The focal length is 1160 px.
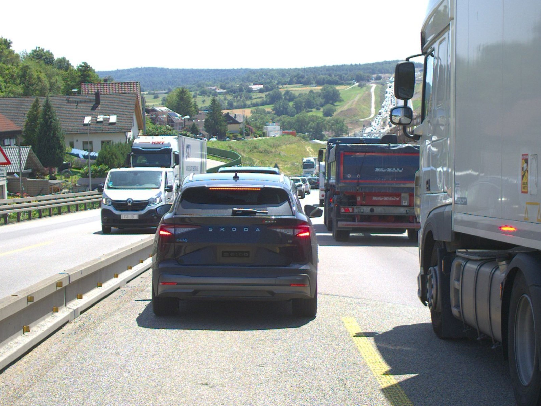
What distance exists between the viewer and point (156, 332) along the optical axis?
1159cm

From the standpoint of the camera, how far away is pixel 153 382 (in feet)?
28.7

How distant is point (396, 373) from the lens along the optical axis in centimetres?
934

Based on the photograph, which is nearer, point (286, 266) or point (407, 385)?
point (407, 385)

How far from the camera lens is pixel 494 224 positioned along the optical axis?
27.6ft

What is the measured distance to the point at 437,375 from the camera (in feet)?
30.0

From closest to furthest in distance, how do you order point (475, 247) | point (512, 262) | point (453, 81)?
point (512, 262)
point (475, 247)
point (453, 81)

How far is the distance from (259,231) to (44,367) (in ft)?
10.2

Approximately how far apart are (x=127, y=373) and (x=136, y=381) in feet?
1.34

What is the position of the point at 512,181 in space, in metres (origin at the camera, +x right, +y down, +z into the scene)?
(1.63, -0.14, 7.81)

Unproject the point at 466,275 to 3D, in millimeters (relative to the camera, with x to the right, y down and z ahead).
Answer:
(1723, 633, 10212)

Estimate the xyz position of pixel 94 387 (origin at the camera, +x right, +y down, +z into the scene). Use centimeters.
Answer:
(-130, 135, 853)

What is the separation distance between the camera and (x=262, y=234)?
11.8 metres

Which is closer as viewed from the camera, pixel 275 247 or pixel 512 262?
pixel 512 262

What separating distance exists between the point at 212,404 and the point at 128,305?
253 inches

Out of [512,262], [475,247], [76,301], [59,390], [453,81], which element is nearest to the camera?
[59,390]

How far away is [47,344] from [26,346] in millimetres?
740

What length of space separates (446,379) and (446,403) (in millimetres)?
1026

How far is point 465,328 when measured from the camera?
33.7ft

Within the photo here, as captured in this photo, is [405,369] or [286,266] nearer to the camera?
[405,369]

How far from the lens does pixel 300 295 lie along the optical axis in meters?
11.7

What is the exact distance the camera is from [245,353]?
10337mm

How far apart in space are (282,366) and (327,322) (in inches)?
118
